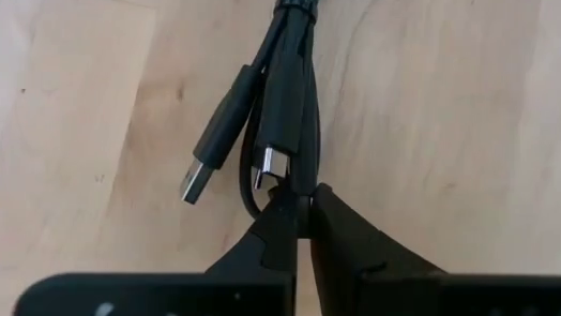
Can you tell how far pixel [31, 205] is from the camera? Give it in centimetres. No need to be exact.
Estimated at 13 centimetres.
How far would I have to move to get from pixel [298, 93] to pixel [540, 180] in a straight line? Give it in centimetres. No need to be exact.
My estimate is 9 centimetres.
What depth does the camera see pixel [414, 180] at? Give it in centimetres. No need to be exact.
I'd say 13 centimetres.
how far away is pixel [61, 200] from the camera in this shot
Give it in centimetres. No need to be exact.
It's roughly 13 centimetres from the lens.
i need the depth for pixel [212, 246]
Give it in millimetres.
It's about 126 millimetres away.
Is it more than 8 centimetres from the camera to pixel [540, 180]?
Yes
